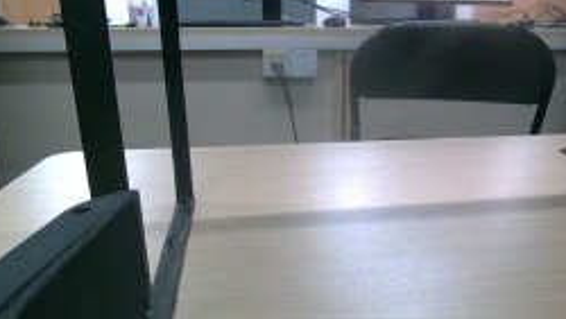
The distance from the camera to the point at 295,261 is 29.5cm.
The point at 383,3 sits 184.9cm from the camera.
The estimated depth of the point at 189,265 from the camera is 29.3cm.
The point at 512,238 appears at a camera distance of 31.3cm.
